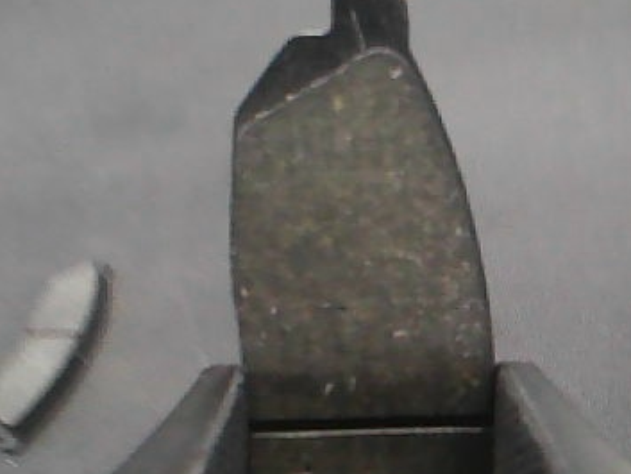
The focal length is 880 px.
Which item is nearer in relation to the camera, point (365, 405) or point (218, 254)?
point (365, 405)

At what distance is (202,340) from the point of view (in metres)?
0.458

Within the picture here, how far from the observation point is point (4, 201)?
0.584 meters

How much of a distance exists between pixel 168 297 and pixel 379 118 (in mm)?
376

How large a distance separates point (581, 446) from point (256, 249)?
0.166ft

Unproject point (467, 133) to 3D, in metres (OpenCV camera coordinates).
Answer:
(0.091, -0.062, 0.525)

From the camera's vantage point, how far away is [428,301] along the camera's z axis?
121 millimetres

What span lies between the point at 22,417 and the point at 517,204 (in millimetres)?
272

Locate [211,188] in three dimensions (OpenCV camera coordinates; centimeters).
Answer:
(-6.3, -3.0, 54.3)

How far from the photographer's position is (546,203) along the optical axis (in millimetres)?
468

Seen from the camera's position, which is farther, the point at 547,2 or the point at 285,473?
the point at 547,2

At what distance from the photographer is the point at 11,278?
0.528 m

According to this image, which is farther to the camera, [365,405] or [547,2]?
[547,2]

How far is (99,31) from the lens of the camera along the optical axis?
72.2 cm

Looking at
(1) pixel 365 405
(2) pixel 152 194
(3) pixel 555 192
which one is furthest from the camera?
(2) pixel 152 194

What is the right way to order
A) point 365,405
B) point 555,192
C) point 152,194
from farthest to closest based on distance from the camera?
point 152,194, point 555,192, point 365,405

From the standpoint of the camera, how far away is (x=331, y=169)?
0.122 m

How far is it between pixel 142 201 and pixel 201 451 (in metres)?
0.469

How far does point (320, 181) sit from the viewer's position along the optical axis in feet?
0.402

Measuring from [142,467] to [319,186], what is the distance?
1.84 inches

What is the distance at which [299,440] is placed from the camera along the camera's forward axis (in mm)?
122

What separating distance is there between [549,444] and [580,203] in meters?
0.387

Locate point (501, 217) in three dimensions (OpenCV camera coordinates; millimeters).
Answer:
(99, -10, 468)
